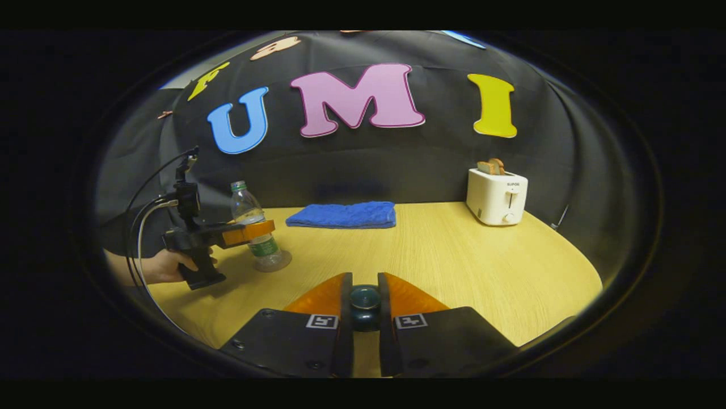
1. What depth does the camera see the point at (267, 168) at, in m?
Approximately 0.619 m.
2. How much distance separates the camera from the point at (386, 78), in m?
About 0.391 m from the camera.
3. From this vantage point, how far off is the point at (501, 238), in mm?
Its depth is about 343 mm.
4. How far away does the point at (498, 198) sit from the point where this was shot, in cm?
Its depth is about 35.6 cm.
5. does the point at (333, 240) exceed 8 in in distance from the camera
Yes
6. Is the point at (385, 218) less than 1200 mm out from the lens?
Yes
